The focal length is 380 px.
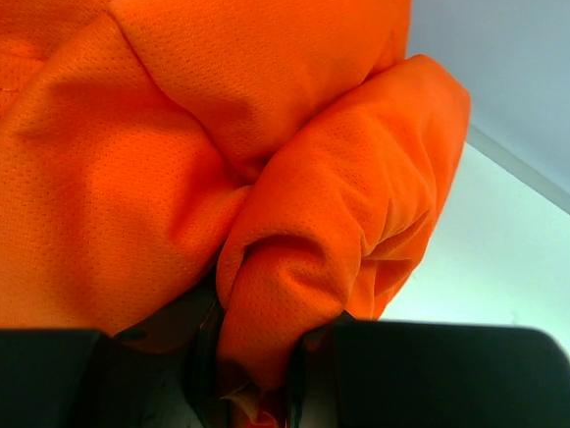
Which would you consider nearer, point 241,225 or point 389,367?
point 389,367

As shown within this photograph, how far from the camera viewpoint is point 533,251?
0.345 meters

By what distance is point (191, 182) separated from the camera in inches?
4.06

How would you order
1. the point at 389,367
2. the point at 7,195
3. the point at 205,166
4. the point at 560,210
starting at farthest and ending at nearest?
the point at 560,210, the point at 205,166, the point at 7,195, the point at 389,367

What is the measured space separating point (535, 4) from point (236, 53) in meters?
0.270

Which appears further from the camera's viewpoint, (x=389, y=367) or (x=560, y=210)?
(x=560, y=210)

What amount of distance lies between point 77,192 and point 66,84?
25 mm

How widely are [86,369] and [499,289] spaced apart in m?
0.355

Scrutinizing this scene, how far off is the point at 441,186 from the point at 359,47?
0.060 m

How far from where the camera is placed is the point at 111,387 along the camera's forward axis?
0.039 m

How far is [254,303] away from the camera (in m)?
0.083

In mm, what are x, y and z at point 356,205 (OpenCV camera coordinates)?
(18, -2, 96)

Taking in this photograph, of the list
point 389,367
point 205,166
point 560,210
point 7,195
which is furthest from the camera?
point 560,210

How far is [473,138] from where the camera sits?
1.175 ft

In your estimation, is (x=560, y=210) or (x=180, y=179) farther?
(x=560, y=210)

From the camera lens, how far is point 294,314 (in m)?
0.080

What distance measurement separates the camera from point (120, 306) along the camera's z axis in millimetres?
94

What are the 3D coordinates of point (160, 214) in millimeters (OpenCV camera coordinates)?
(-31, 0, 95)

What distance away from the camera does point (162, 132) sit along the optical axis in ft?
0.323

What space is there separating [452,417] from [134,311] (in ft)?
0.276

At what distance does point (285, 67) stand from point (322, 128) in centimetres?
1.9

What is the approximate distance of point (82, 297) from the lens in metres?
0.092

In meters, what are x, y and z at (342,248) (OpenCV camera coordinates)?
(0.013, 0.008, 0.089)
